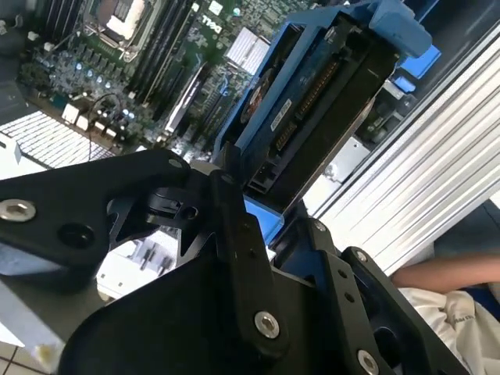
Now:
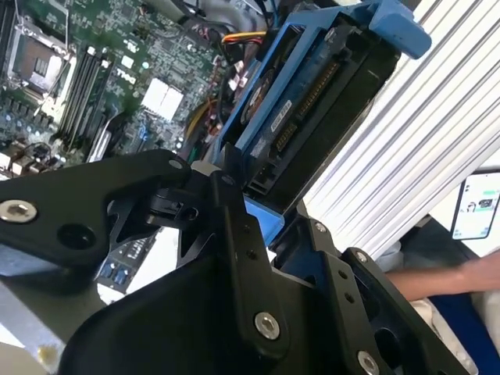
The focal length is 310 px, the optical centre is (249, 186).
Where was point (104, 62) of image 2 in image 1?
[194, 5]
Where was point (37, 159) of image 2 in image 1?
[104, 114]
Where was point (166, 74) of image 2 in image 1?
[255, 23]
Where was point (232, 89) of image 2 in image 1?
hidden
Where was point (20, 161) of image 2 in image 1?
[87, 115]
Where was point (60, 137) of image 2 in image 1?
[132, 90]
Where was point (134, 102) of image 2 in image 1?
[216, 54]
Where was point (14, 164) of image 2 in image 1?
[81, 118]
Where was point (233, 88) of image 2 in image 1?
hidden
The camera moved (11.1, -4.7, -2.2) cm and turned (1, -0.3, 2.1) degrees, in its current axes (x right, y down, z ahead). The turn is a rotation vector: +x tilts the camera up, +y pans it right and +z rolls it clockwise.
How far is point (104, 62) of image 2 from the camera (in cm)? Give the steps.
In image 1: (194, 5)
Lens distortion: small
Corrected for the turn = (194, 5) rotated by (-1, 0.3, -2.1) degrees = (190, 14)
Parallax in x = 190 - 104 = 86 px
Pixels from centre = 190 - 249 = -59 px
Depth = (focal length * move right - pixels from centre * move ahead) / parallax = (310 * 11.1 - (-59) * (-2.2)) / 86 = (3441 - 129.8) / 86 = 3311.2 / 86 = 38.5 cm
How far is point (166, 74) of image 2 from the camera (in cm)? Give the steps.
In image 1: (255, 23)
Lens distortion: small
Corrected for the turn = (255, 23) rotated by (-1, 0.3, -2.1) degrees = (251, 30)
Parallax in x = 251 - 166 = 85 px
Pixels from centre = 251 - 249 = 2 px
Depth = (focal length * move right - pixels from centre * move ahead) / parallax = (310 * 11.1 - 2 * (-2.2)) / 85 = (3441 - (-4.4)) / 85 = 3445.4 / 85 = 40.5 cm
